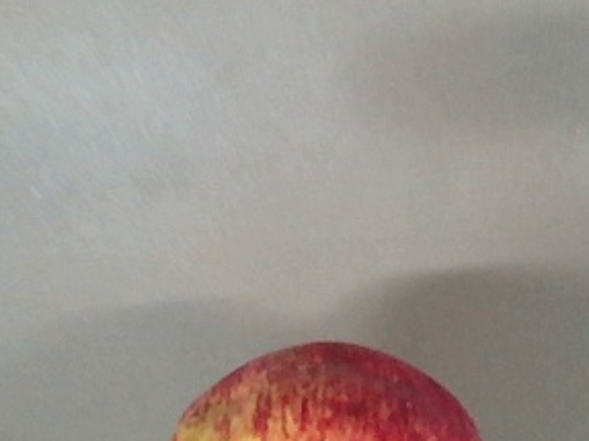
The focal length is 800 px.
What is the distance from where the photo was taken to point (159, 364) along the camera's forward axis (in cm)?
25.1

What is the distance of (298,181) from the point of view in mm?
236

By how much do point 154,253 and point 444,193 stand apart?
0.291ft

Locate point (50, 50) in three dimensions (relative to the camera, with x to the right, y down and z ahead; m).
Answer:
(-0.070, -0.050, 0.240)

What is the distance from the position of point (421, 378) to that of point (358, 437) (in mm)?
31

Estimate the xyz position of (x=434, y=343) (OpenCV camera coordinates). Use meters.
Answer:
(0.042, 0.037, 0.238)

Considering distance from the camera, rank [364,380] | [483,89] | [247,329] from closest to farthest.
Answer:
1. [364,380]
2. [483,89]
3. [247,329]

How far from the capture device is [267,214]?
0.24 meters

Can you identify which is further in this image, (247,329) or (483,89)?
(247,329)

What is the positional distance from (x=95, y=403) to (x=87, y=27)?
0.376ft

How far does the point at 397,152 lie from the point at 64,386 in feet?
0.42

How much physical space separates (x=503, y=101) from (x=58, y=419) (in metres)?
0.17

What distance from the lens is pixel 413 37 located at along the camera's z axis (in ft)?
0.74

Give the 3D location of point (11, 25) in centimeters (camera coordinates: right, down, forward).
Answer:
(-8.2, -5.7, 24.1)

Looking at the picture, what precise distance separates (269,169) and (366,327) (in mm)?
56

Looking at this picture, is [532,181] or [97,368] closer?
[532,181]

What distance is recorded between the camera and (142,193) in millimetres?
243

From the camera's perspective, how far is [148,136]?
0.787 ft

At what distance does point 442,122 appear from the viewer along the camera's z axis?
0.23 meters

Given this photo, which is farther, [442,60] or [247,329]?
[247,329]

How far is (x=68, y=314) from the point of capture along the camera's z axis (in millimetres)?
252

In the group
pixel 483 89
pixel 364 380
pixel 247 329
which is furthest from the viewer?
pixel 247 329

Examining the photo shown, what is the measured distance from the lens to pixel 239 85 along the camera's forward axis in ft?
0.77
